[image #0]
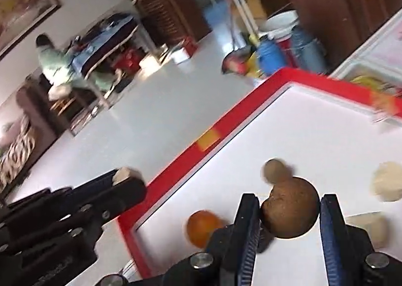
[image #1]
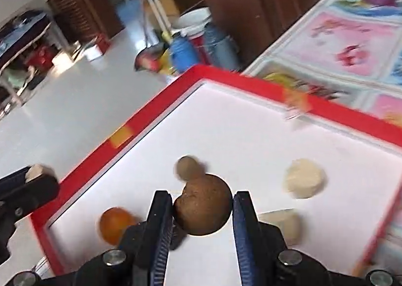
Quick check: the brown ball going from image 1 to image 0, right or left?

Right

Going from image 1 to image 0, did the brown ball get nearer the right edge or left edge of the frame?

Right edge

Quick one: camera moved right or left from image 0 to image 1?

Right

